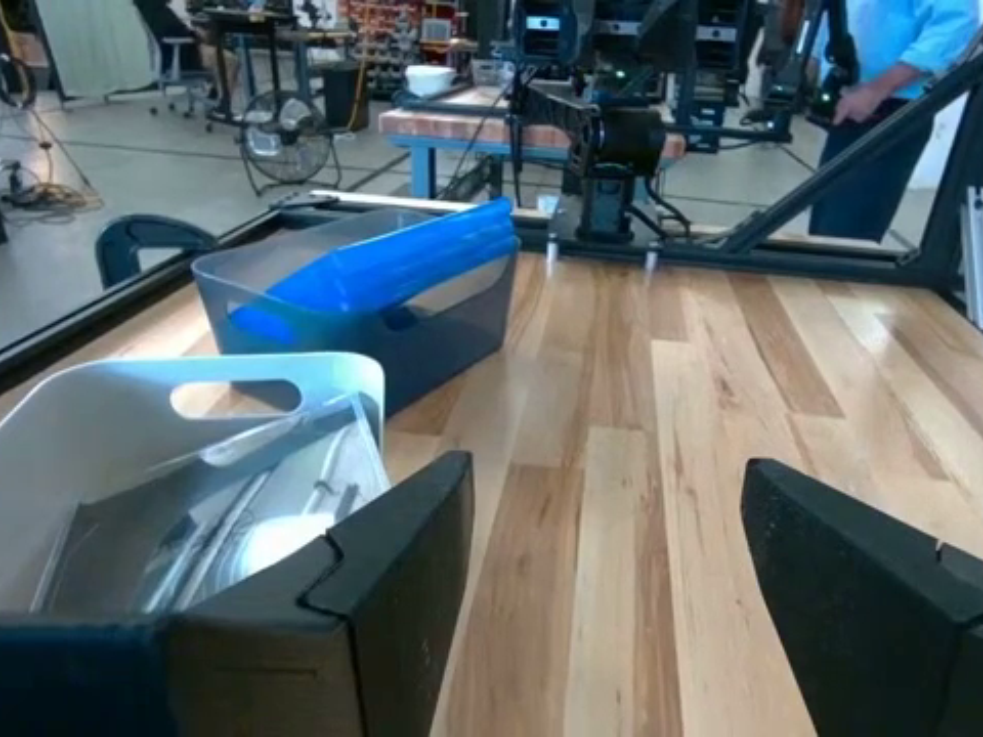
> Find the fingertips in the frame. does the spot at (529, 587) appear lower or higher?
lower
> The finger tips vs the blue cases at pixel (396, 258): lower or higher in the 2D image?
lower
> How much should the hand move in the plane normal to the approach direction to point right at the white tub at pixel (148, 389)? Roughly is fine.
20 cm to the left; 5 cm down
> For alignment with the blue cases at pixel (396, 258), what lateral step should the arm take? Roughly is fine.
11 cm to the left
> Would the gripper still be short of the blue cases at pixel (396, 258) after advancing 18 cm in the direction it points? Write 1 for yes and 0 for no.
1
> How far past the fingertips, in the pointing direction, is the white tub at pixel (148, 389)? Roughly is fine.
18 cm
